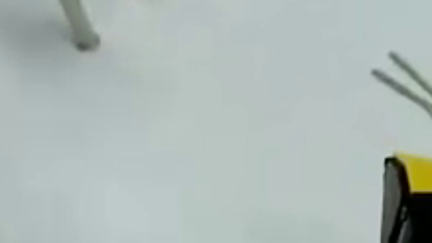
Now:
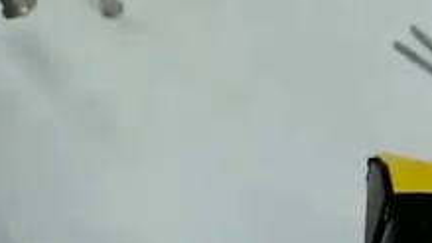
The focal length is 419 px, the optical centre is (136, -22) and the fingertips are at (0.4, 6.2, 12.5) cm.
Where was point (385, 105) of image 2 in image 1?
[366, 130]
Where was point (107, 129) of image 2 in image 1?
[91, 155]
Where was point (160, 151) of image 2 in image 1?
[139, 182]
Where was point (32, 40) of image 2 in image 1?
[13, 69]
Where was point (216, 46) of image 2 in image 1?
[193, 78]
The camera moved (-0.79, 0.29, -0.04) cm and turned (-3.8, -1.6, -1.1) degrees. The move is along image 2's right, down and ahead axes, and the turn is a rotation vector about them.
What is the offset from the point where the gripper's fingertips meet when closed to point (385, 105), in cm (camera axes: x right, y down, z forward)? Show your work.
In image 1: (366, 130)
Lens distortion: too large to triangulate
Depth by eye: about 18.4 cm
Right of the camera: about 13.0 cm
Down from the camera: about 6.6 cm
From the fingertips = (right, down, depth) - fingertips = (13.0, 6.6, 18.4) - (0.4, 6.2, 12.5) = (12.6, 0.4, 5.9) cm
Between the fingers? no
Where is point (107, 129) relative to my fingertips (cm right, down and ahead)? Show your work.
In image 1: (91, 155)
Lens distortion: too large to triangulate
Depth by eye: about 23.1 cm
Right of the camera: about -1.7 cm
Down from the camera: about 8.7 cm
From the fingertips = (right, down, depth) - fingertips = (-1.7, 8.7, 23.1) - (0.4, 6.2, 12.5) = (-2.1, 2.5, 10.6) cm
Between the fingers? no
